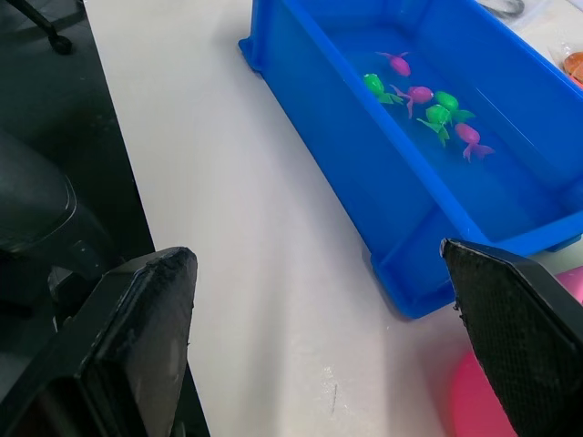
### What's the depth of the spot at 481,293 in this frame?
8.1 centimeters, roughly.

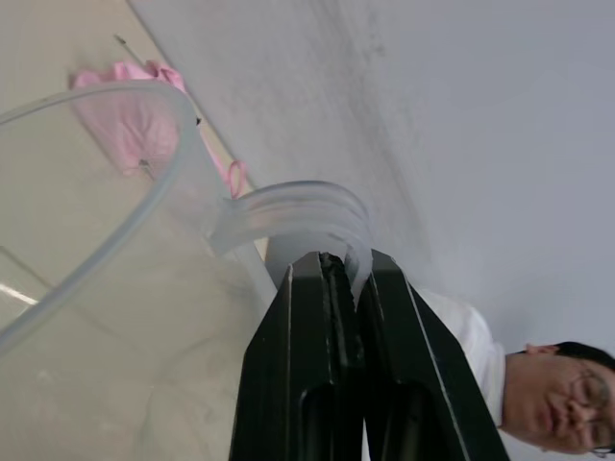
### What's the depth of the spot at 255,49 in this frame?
59.7 centimeters, roughly.

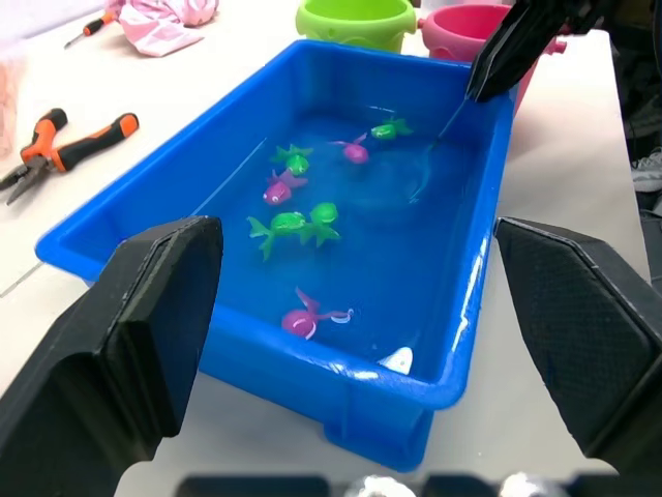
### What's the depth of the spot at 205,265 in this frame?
8.4 centimeters, roughly.

